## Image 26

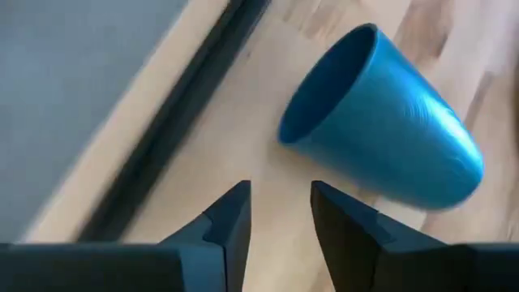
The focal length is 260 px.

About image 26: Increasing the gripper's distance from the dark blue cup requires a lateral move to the left.
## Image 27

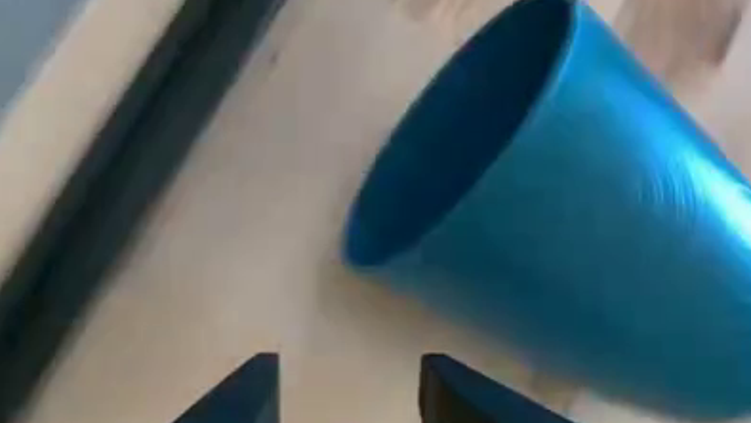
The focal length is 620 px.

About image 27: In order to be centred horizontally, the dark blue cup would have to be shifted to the left.
